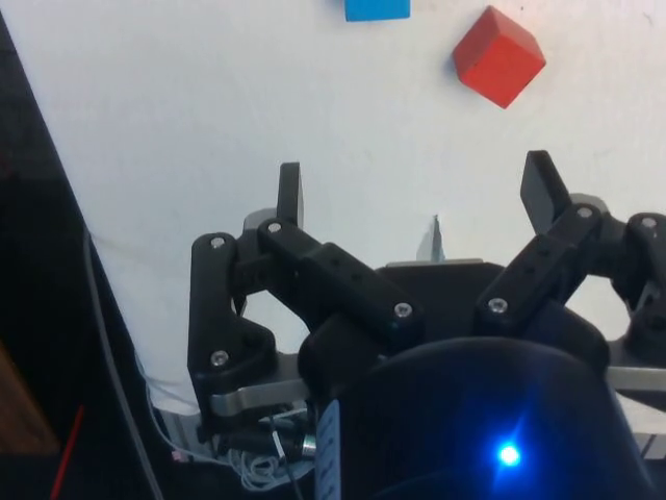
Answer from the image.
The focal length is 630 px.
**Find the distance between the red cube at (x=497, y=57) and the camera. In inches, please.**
19.6 in

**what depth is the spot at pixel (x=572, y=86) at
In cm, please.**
57.0 cm

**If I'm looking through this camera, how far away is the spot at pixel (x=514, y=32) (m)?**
0.505 m

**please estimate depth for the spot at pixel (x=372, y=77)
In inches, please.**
22.2 in

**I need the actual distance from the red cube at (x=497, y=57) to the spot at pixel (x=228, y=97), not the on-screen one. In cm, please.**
23.9 cm

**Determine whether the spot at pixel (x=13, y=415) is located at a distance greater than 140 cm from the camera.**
no

